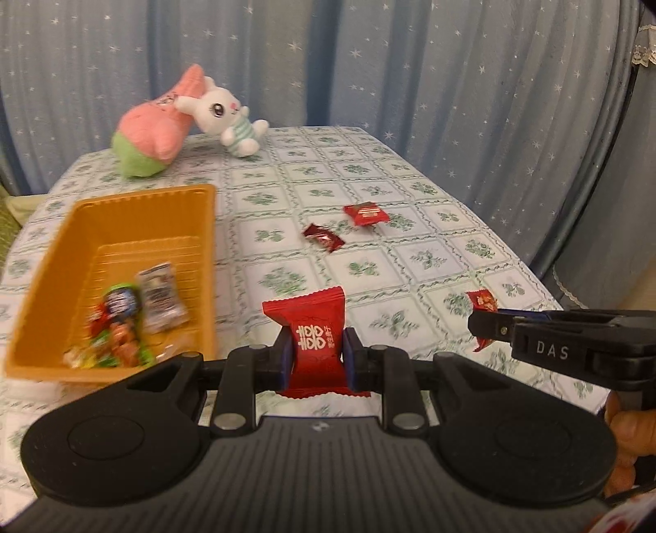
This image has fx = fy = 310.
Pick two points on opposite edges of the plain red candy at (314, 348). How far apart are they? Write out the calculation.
Actual size ~ 5.1 cm
Edge pixels: (303, 295), (324, 393)
Size in the image = sqrt((324 - 303)**2 + (393 - 295)**2) = 100 px
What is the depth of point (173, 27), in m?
0.604
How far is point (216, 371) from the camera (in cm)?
8.9
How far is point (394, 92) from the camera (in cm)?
78.8
